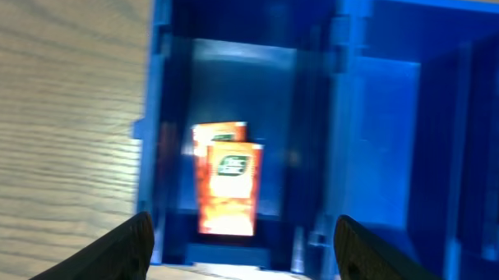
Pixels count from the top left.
Quick one: fingertip distance to the blue tray @ [360, 160]?
0.155 m.
